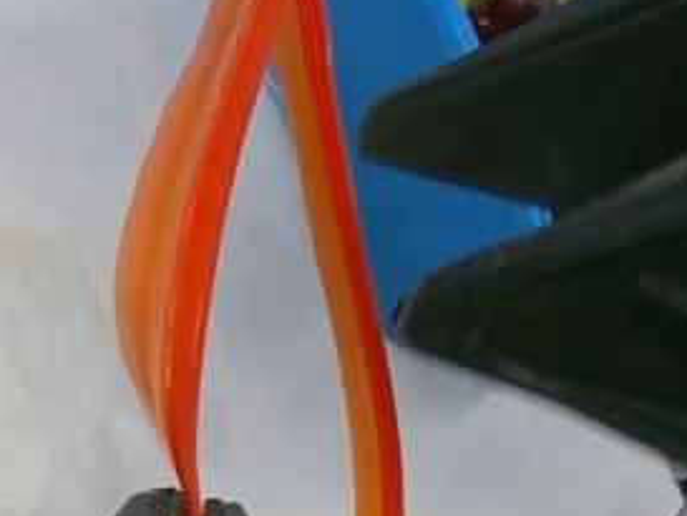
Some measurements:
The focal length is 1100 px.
Q: What's the range from the camera to the surface at (94, 502)? Measure in centimeters. Round it. Leave out the unit.
A: 41
Q: Along the camera's optical axis, how much farther is the surface at (673, 471) than the surface at (343, 489)? Measure in centimeters. Round it. Leave out the unit.
A: 29
Q: Which one is more in the foreground, the surface at (665, 202) or the surface at (434, 398)?
A: surface at (665, 202)
Q: Taking depth into account, what's the distance between the surface at (625, 361) and the surface at (310, 376)? Measure in centimeters. Round it. Leave out the unit.
A: 37
Q: I want to know how far the surface at (665, 202) is from the surface at (343, 489). Measure in centimeters. Round it. Leave out the unit.
A: 39
